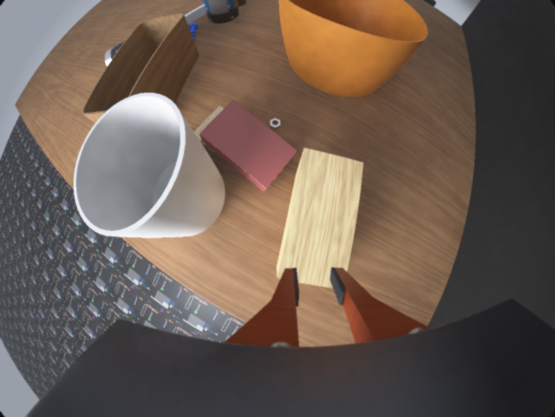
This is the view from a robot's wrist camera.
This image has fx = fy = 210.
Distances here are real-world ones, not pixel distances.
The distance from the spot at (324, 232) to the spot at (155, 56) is 11.2 inches.
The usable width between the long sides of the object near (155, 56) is 3.4 inches.
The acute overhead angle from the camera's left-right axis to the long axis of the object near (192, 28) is 79°.
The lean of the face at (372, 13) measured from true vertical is 7°.
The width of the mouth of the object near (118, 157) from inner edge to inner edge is 4.1 inches.
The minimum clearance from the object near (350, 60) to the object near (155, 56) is 5.5 inches.
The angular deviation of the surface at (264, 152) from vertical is 78°.
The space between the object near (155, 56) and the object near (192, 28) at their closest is 0.9 inches.
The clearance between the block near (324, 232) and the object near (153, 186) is 2.9 inches.
